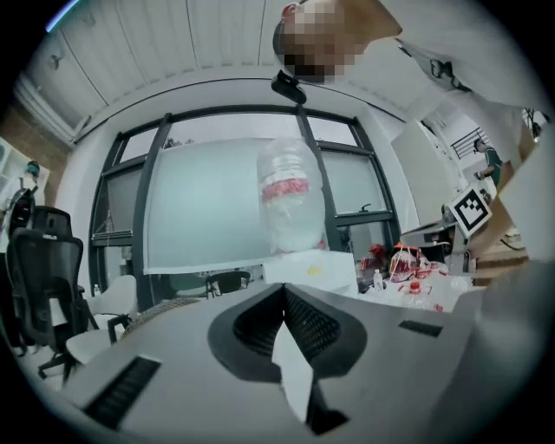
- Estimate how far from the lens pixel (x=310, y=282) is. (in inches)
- 14.1 inches.
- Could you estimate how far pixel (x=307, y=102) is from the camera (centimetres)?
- I'd say 134.2 centimetres.
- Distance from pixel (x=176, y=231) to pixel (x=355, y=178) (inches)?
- My estimate is 73.2 inches.
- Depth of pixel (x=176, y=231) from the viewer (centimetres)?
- It's 94.4 centimetres away.
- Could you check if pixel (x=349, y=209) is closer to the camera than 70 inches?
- yes
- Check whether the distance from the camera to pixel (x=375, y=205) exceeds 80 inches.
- no
